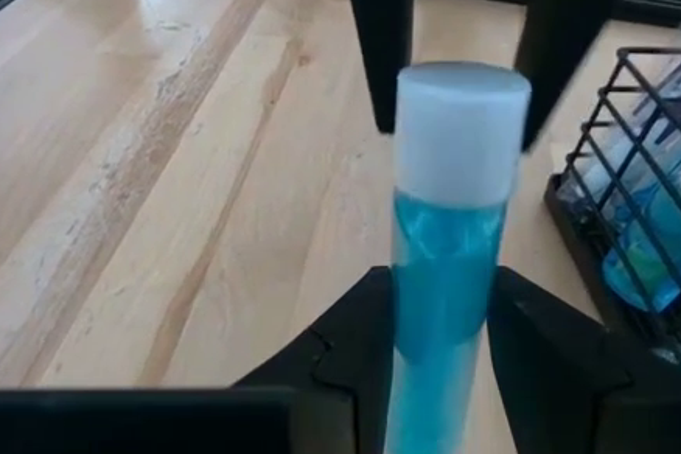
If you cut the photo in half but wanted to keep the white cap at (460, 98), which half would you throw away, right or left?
left
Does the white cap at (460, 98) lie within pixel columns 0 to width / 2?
no
